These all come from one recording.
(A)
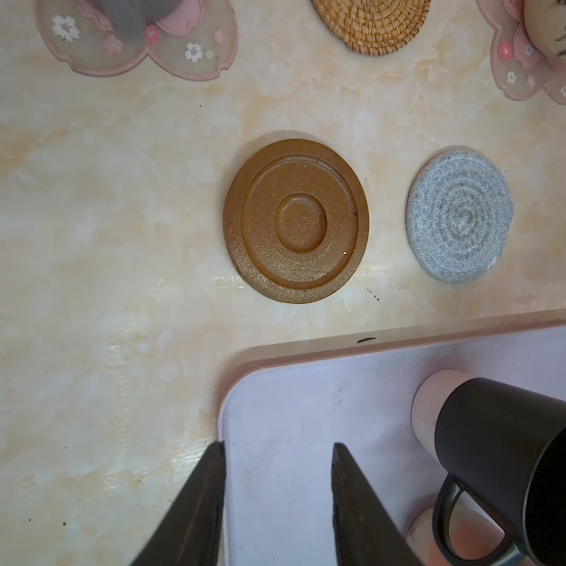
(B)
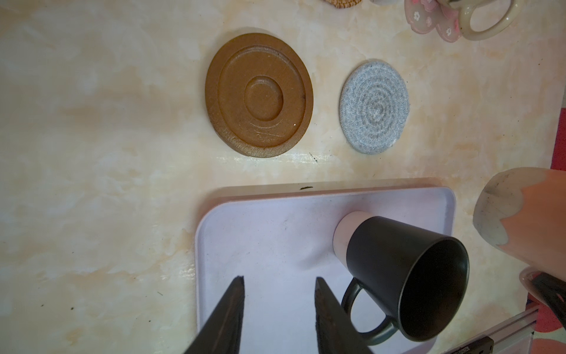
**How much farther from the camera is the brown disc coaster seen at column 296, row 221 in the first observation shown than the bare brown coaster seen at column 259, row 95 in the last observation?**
3.3 cm

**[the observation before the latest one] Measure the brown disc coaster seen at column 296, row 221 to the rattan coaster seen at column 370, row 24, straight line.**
15.1 cm

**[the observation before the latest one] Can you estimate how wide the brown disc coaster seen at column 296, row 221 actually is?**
10.9 cm

